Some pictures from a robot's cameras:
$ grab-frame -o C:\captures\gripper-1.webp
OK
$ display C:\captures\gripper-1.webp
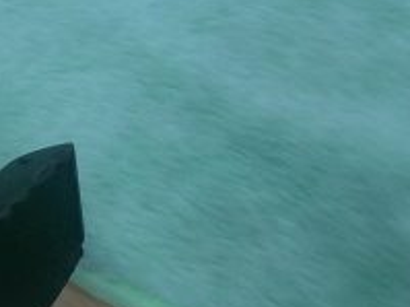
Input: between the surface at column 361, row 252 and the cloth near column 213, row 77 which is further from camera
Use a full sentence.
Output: Seen from the camera, of the surface at column 361, row 252 and the cloth near column 213, row 77 the further one is the cloth near column 213, row 77.
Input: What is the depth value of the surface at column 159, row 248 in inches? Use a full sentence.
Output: Relative to the camera, the surface at column 159, row 248 sits at a depth of 5.2 inches.
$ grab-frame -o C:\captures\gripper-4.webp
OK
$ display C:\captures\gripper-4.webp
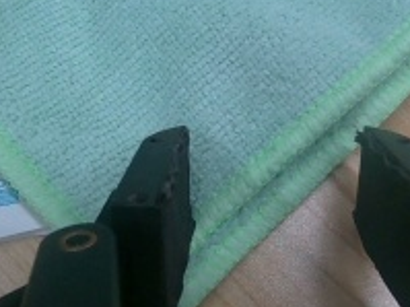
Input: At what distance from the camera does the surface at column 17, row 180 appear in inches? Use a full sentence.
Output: Measured from the camera, the surface at column 17, row 180 is 4.3 inches away.
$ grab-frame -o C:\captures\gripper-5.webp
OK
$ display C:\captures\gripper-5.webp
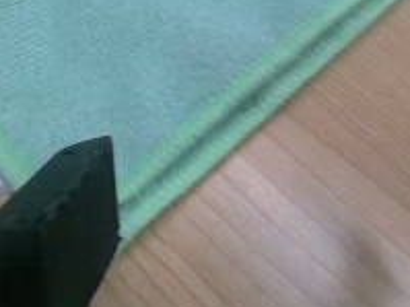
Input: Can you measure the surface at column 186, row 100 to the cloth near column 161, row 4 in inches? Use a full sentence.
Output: The distance from the surface at column 186, row 100 to the cloth near column 161, row 4 is 1.7 inches.
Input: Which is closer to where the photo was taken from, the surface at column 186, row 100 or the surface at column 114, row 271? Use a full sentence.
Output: Comparing the surface at column 186, row 100 with the surface at column 114, row 271, the nearer to the camera is the surface at column 114, row 271.
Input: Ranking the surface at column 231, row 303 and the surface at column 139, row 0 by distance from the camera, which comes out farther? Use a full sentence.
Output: Of the surface at column 231, row 303 and the surface at column 139, row 0, the one with the larger depth is the surface at column 139, row 0.
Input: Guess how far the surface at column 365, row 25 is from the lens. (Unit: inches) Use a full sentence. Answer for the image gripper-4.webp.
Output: The depth of the surface at column 365, row 25 is 4.9 inches.
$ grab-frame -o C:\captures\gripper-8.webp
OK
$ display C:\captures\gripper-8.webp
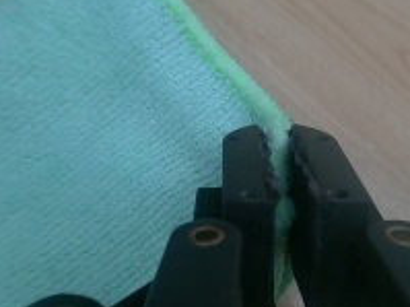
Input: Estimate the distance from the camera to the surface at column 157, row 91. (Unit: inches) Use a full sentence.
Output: Measured from the camera, the surface at column 157, row 91 is 4.7 inches away.
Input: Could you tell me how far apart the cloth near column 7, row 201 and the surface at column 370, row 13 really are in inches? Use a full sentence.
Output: Measured in 3D, the distance from the cloth near column 7, row 201 to the surface at column 370, row 13 is 4.8 inches.
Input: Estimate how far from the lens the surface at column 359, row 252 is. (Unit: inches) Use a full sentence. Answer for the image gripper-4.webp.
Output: The range from the camera to the surface at column 359, row 252 is 4.2 inches.
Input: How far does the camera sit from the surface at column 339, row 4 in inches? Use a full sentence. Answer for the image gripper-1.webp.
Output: The range from the camera to the surface at column 339, row 4 is 6.4 inches.
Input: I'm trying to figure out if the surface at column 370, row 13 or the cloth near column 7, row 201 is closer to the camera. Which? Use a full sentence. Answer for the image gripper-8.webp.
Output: Of the surface at column 370, row 13 and the cloth near column 7, row 201, the lower depth value goes to the cloth near column 7, row 201.
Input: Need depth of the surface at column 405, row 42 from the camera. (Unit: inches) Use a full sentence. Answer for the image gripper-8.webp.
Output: The distance from the camera to the surface at column 405, row 42 is 5.6 inches.
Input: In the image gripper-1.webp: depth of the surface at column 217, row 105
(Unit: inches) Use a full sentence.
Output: The scene depth at the surface at column 217, row 105 is 5.9 inches.
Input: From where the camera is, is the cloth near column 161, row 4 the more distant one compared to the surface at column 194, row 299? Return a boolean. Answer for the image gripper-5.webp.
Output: true
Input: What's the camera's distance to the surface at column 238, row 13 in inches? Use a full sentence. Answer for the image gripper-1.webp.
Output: In camera coordinates, the surface at column 238, row 13 has a depth of 6.5 inches.
